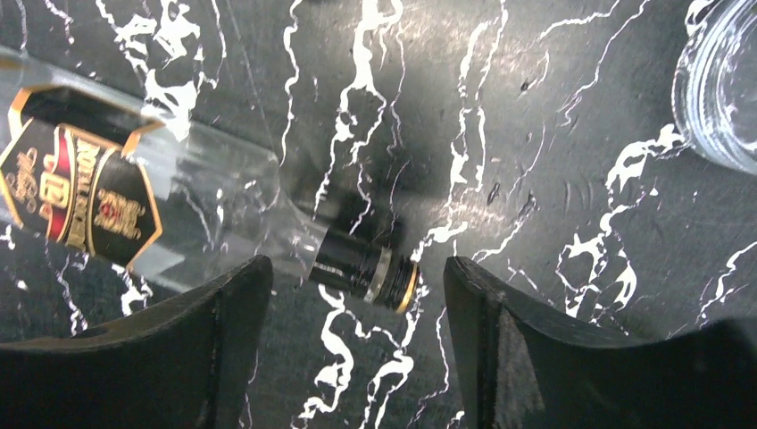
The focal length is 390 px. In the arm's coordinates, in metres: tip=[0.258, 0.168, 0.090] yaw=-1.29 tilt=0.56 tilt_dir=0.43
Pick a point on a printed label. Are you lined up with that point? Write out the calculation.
Printed label: at (77, 191)
Where the gripper would land: (375, 206)
Error right in the image ≈ -0.116 m
Error up in the image ≈ 0.024 m
Image right, in the arm's axes = (cos(yaw), sin(yaw)) = (cos(-1.29), sin(-1.29)) = (0.277, -0.961)
Image up, in the arm's axes = (-sin(yaw), cos(yaw)) = (0.961, 0.277)
Move = error right · image right + error up · image up = -0.116 · (0.277, -0.961) + 0.024 · (0.961, 0.277) = (-0.009, 0.118) m
Goal = tip + move = (0.258, 0.168) + (-0.009, 0.118) = (0.249, 0.286) m
Distance to move = √((-0.009)² + 0.118²) = 0.118 m
Lined up (within 0.02 m)? 0.118 ≥ 0.02, so no
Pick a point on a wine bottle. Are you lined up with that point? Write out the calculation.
Wine bottle: at (153, 196)
Where the gripper would land: (375, 206)
Error right in the image ≈ -0.084 m
Error up in the image ≈ 0.022 m
Image right, in the arm's axes = (cos(yaw), sin(yaw)) = (cos(-1.29), sin(-1.29)) = (0.277, -0.961)
Image up, in the arm's axes = (-sin(yaw), cos(yaw)) = (0.961, 0.277)
Move = error right · image right + error up · image up = -0.084 · (0.277, -0.961) + 0.022 · (0.961, 0.277) = (-0.002, 0.087) m
Goal = tip + move = (0.258, 0.168) + (-0.002, 0.087) = (0.256, 0.255) m
Distance to move = √((-0.002)² + 0.087²) = 0.087 m
Lined up (within 0.02 m)? 0.087 ≥ 0.02, so no
